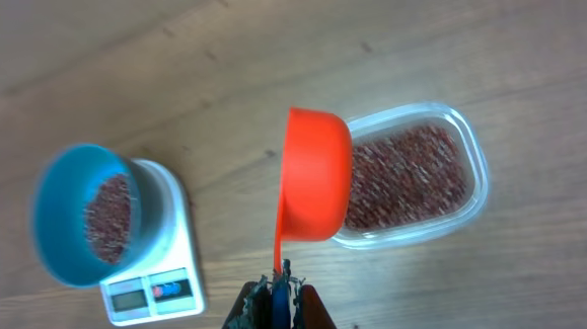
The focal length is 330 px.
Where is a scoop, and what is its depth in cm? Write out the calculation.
Location: (316, 160)
Endpoints: (280, 189), (348, 196)
Apparent span = sqrt((348 - 280)^2 + (196 - 189)^2) = 68 px
Physical span: about 2.9 cm
Distance = focal length * physical span / apparent span = 330 * 2.9 / 68 = 14.1 cm
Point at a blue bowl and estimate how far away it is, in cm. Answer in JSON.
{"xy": [86, 165], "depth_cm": 42.5}
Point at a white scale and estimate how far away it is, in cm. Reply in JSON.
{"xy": [152, 293], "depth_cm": 43.8}
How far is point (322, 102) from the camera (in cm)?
40.3
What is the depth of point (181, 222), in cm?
42.9
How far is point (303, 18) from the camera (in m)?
0.422
